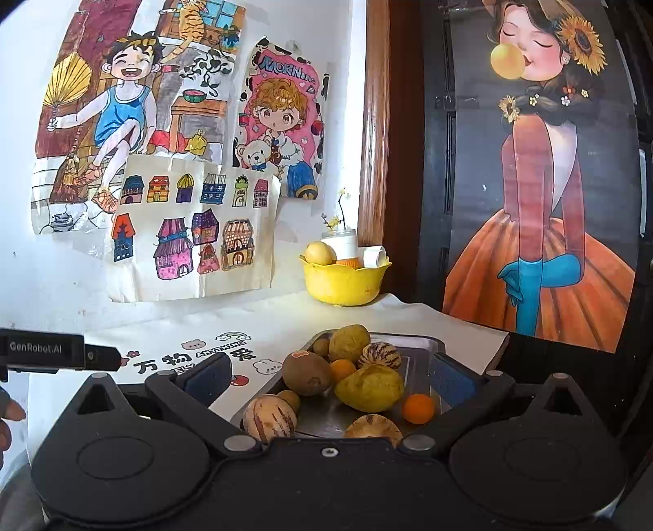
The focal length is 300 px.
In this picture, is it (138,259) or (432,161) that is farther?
(432,161)

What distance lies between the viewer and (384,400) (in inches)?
11.21

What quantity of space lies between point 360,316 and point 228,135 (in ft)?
1.495

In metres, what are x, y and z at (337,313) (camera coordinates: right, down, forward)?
(0.017, 0.066, 0.631)

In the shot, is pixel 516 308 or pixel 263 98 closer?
pixel 263 98

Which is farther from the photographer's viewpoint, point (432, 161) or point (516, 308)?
point (432, 161)

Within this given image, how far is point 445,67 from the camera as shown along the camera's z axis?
75.0 centimetres

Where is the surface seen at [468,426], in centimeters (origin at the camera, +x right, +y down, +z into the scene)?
(3.2, 3.4, 6.0)

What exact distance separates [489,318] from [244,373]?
73.7 cm

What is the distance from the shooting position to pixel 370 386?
28.7cm

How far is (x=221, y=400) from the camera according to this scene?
312 millimetres

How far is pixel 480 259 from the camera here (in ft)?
2.665

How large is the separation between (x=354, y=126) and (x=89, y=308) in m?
0.749

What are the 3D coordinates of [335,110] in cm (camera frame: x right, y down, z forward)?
(1.8, -45.9, 73.6)

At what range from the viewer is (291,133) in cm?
65.4

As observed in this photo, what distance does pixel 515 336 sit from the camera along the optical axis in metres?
0.774

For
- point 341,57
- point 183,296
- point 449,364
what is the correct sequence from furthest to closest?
point 341,57 > point 183,296 > point 449,364

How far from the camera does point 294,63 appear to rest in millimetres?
604

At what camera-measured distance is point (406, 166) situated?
798mm

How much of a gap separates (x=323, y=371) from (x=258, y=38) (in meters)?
0.687

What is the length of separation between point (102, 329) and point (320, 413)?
403 mm

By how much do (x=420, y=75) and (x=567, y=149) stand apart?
50.7 centimetres

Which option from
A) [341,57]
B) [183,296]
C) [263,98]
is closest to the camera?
[183,296]
